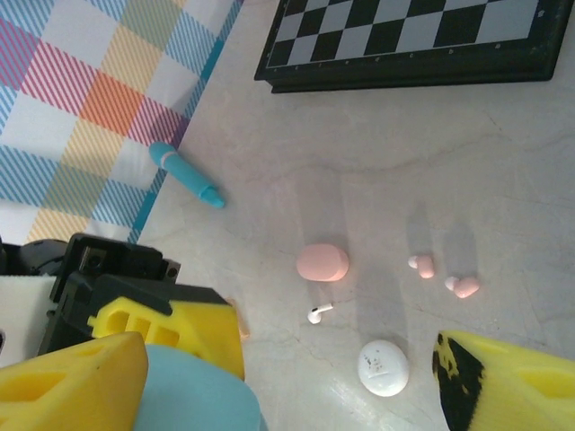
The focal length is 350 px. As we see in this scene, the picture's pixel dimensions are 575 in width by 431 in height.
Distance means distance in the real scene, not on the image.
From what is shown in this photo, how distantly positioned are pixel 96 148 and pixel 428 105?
1.861ft

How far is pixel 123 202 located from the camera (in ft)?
2.35

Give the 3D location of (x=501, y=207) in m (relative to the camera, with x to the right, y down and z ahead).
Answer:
(0.196, -0.008, 0.314)

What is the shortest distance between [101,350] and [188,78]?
72.4 centimetres

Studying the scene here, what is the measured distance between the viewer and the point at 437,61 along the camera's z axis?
0.35 meters

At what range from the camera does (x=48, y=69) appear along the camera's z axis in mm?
557

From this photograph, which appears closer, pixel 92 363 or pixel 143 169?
pixel 92 363

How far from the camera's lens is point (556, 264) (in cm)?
28.0

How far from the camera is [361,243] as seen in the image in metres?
0.39

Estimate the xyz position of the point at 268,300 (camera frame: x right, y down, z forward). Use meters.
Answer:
(-0.019, 0.108, 0.456)

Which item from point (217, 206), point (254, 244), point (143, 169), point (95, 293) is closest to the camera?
point (95, 293)

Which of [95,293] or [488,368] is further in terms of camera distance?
[95,293]

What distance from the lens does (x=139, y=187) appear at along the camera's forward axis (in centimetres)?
72.8

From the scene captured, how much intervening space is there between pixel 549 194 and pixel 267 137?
35.8cm

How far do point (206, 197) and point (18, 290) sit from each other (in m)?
0.40

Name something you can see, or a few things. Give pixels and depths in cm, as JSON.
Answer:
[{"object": "white case", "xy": [384, 367], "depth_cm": 32.5}, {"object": "white earbud", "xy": [319, 312], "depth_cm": 39.8}, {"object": "lid", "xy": [193, 396], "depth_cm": 9.6}, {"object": "pink case", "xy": [322, 262], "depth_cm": 39.0}]

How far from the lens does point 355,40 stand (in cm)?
41.5

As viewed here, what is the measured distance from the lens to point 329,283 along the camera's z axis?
0.41 m
